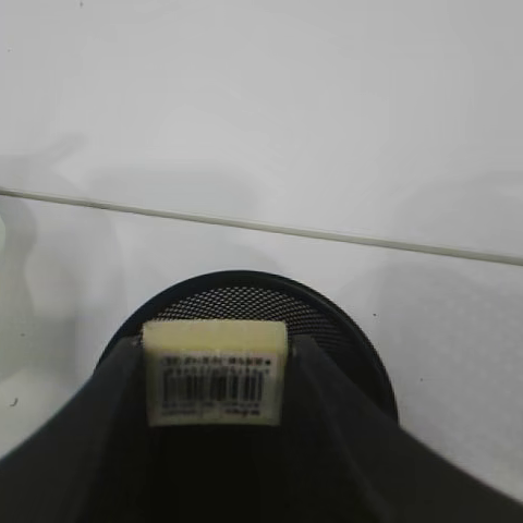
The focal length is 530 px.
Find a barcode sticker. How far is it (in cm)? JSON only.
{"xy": [206, 387], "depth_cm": 11.4}
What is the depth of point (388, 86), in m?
0.328
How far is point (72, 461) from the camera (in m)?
0.073
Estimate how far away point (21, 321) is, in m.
0.276
